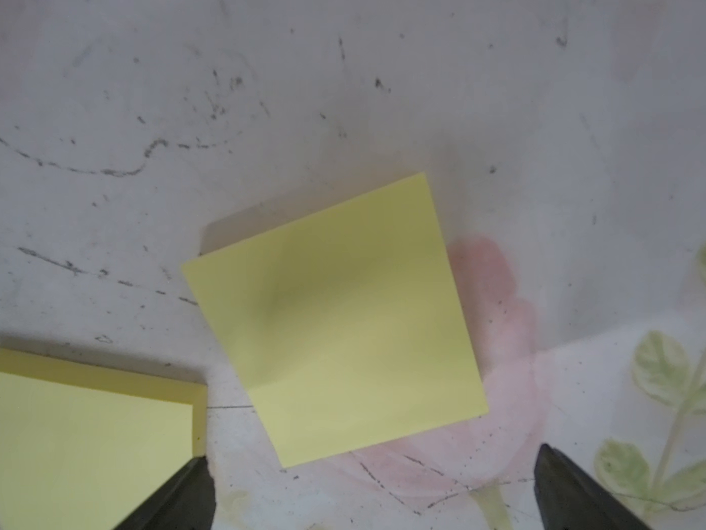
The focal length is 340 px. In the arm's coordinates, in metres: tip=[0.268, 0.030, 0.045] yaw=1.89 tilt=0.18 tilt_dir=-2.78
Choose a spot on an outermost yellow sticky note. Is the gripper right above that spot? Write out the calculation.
Outermost yellow sticky note: pixel (337, 319)
Going straight down, the gripper lands at: (373, 416)
Gap right in the image ≈ -0.011 m
Gap up in the image ≈ 0.034 m
Image right, in the arm's axes = (cos(yaw), sin(yaw)) = (cos(1.89), sin(1.89)) = (-0.314, 0.949)
Image up, in the arm's axes = (-sin(yaw), cos(yaw)) = (-0.949, -0.314)
Move = gap right × image right + gap up × image up = -0.011 × (-0.314, 0.949) + 0.034 × (-0.949, -0.314) = (-0.029, -0.021) m
New position = tip + move = (0.268, 0.030) + (-0.029, -0.021) = (0.239, 0.009) m
Length of the move = √((-0.029)² + (-0.021)²) = 0.036 m
Lined up (within 0.02 m)? 0.036 ≥ 0.02, so no
